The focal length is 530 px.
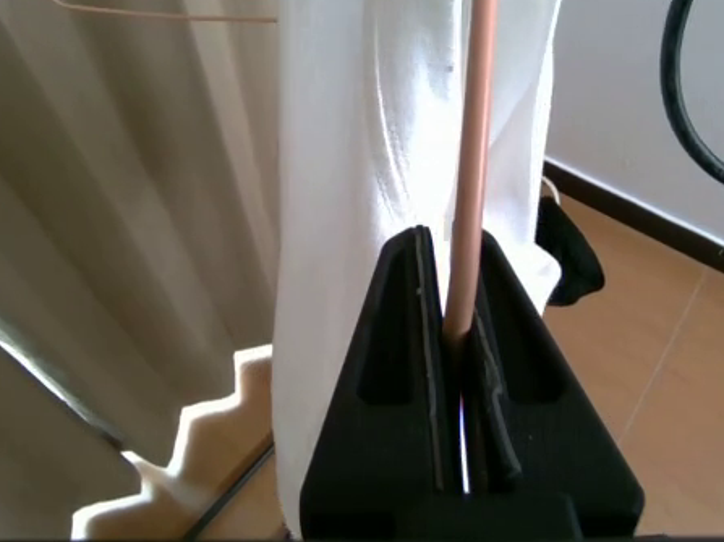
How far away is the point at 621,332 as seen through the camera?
136.2 centimetres

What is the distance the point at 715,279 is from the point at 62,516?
5.638 feet

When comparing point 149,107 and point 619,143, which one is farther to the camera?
point 619,143

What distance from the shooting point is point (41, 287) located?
79.1 centimetres

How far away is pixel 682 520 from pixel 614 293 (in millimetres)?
597

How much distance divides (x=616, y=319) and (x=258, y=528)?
3.357ft

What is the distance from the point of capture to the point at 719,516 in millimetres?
1068

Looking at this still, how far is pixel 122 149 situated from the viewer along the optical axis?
2.511 ft

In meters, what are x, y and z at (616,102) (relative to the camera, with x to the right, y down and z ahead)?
(0.706, -0.469, 1.422)

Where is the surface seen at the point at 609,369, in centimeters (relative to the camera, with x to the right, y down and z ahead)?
(62.2, 24.8, 129.5)

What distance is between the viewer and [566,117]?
1.57 m

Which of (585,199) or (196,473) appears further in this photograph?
(585,199)

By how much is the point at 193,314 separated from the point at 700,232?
138.4 centimetres

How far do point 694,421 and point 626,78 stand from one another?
887 mm

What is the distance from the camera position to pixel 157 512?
1.17 m

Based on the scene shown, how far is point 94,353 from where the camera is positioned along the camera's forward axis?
93.0cm

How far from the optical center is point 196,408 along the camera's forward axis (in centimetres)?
128.5

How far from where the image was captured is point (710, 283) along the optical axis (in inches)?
57.08

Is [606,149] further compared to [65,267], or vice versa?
[606,149]

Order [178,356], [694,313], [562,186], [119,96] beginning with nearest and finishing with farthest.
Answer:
[119,96] < [178,356] < [694,313] < [562,186]

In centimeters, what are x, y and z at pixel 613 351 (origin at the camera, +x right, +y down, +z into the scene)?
(64.5, 20.8, 132.4)

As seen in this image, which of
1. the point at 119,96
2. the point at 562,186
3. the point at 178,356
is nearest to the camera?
the point at 119,96

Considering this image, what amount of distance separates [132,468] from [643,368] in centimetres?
121.3
